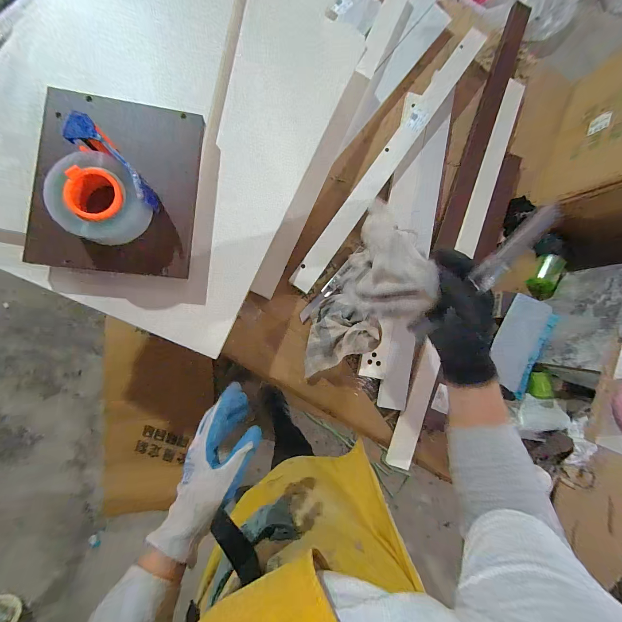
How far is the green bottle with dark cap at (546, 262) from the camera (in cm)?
68.9
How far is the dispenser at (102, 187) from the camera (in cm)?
41.3
